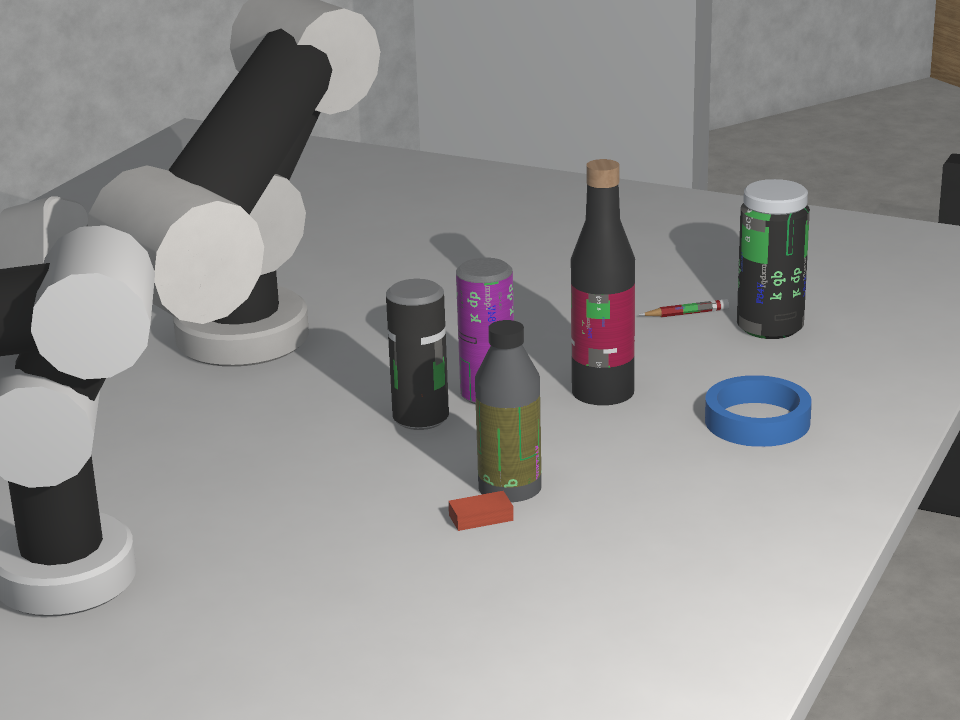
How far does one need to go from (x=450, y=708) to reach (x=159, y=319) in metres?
0.764

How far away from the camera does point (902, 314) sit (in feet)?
6.456

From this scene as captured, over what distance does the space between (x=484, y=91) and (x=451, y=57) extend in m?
0.091

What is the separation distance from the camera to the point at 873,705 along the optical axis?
2.870m

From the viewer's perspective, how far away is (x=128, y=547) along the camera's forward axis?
1534 millimetres

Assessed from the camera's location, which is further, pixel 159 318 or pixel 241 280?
pixel 159 318

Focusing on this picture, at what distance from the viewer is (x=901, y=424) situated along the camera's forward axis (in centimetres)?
175.2

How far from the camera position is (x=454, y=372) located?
6.156ft

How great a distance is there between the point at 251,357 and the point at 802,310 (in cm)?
55.6

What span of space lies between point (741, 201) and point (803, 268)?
38.2 cm

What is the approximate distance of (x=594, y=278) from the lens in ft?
5.734

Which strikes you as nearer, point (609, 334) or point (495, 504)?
point (495, 504)

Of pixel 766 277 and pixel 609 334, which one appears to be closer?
pixel 609 334

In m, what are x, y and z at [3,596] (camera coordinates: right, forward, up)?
(-0.379, 1.513, -0.188)

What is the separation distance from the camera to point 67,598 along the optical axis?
1.496 m

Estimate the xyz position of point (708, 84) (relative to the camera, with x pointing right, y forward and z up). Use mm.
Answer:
(423, 3521, 510)

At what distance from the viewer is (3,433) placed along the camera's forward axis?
4.718 feet

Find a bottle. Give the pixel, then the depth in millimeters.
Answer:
(602, 295), 1754 millimeters
